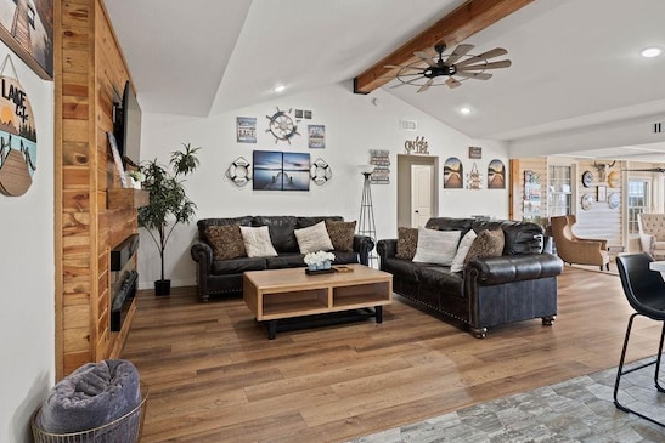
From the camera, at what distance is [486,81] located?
5.39 m

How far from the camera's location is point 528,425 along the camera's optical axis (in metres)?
2.00

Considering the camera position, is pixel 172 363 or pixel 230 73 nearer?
pixel 172 363

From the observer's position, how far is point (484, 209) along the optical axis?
748cm

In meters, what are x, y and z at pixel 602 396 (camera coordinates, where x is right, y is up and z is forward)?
(1.57, -1.02, 2.30)

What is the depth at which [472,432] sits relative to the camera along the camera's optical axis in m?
1.93

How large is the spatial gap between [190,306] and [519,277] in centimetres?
330

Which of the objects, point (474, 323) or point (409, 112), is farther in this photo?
point (409, 112)

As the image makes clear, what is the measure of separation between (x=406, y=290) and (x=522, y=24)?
306 centimetres

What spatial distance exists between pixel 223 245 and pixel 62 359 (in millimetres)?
2706

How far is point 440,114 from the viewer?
22.2 feet

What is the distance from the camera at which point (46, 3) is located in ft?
5.72

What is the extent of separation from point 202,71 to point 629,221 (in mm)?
10146

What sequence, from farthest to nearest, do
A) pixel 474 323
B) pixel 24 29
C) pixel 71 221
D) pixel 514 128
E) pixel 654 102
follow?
pixel 514 128
pixel 654 102
pixel 474 323
pixel 71 221
pixel 24 29

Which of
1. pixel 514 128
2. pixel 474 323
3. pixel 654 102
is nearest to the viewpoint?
pixel 474 323

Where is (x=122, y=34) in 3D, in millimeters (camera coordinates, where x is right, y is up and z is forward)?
(-1472, 1308, 2591)

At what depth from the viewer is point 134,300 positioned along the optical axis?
3857 mm

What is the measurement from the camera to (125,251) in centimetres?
270

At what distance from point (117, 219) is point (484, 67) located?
3.53 metres

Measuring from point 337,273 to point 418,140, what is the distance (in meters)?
3.98

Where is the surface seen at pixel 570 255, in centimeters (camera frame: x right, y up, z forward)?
(407, -58, 671)

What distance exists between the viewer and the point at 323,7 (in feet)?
9.21

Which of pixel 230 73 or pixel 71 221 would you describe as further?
pixel 230 73
